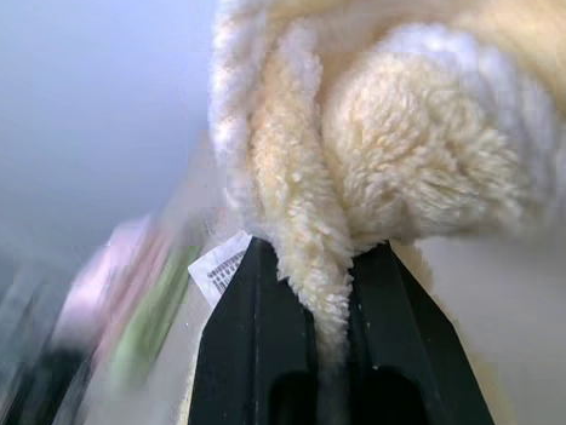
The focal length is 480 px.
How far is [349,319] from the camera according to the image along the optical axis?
65 millimetres

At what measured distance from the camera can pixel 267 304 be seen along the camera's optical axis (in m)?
0.062

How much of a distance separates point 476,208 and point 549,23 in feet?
0.106

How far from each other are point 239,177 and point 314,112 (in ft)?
0.048

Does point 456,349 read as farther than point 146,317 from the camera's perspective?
No

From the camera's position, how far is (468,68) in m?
0.067

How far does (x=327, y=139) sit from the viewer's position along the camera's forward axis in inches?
2.68

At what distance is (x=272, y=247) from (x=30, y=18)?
2.939 feet

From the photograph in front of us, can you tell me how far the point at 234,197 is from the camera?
7.0cm

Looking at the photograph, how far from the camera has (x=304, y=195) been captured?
64 millimetres

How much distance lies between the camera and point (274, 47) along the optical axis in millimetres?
77

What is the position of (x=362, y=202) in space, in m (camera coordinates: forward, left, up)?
(0.066, -0.011, 0.001)

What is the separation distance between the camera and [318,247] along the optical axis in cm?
6.4

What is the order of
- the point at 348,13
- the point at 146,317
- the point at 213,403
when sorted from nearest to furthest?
the point at 213,403 → the point at 348,13 → the point at 146,317

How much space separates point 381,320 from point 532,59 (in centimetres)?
4.5

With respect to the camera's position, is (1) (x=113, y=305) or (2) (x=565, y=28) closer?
(2) (x=565, y=28)

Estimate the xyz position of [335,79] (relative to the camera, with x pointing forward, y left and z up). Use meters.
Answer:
(0.075, -0.008, 0.021)

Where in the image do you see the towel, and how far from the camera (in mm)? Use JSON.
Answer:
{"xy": [411, 126], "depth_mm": 65}
